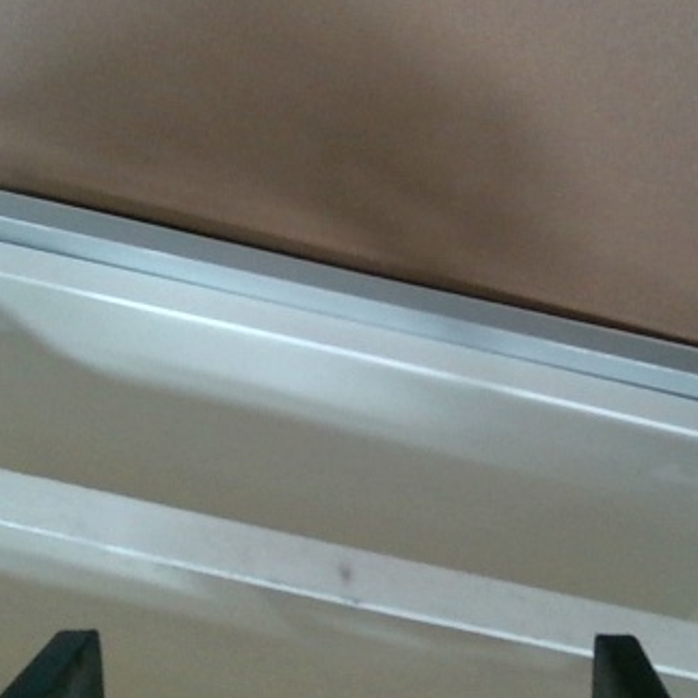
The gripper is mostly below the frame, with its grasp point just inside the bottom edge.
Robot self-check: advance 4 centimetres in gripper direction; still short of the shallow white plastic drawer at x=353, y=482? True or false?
true
